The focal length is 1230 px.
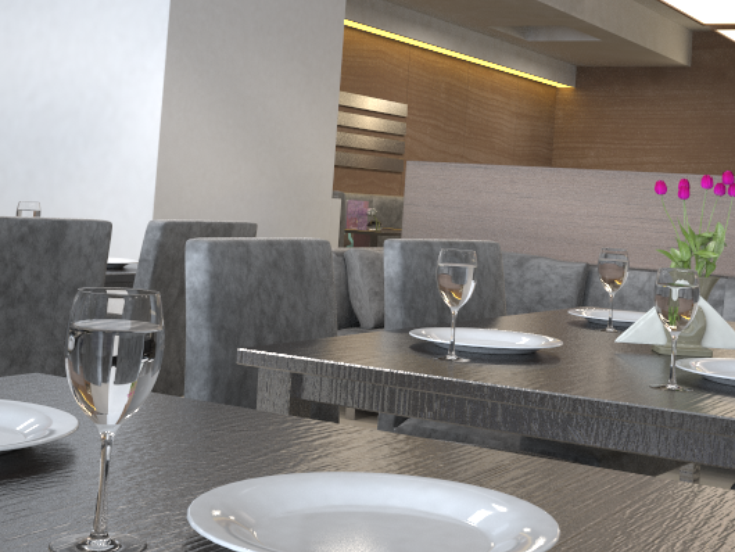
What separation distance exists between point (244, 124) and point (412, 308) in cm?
316

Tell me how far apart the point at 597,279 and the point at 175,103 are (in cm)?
181

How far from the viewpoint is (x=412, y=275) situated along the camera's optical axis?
2.28m

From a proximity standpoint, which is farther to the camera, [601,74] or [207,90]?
[601,74]

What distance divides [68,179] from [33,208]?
2.31m

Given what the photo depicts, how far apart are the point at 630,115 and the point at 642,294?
6559mm

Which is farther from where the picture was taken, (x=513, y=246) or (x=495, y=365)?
(x=513, y=246)

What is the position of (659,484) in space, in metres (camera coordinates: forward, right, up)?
(0.93, 0.22, -0.15)

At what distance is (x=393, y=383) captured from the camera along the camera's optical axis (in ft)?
4.79

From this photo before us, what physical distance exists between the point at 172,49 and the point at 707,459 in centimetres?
388

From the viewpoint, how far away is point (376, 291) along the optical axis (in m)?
4.71

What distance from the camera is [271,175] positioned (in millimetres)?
5485

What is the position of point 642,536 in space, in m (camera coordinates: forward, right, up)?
(0.78, 0.17, -0.16)

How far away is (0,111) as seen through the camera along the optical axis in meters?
5.29

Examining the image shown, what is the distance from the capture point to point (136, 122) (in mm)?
4898

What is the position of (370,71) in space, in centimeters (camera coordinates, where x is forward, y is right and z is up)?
(852, 2, 143)

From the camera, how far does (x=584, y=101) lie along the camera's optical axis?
11177 millimetres

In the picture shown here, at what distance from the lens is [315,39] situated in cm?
567

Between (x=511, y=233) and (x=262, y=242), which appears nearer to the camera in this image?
(x=262, y=242)

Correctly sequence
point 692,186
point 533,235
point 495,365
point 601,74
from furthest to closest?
1. point 601,74
2. point 533,235
3. point 692,186
4. point 495,365

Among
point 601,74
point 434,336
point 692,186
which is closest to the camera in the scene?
point 434,336

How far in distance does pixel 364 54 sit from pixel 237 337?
6.82 meters

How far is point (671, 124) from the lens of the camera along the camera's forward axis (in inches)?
423
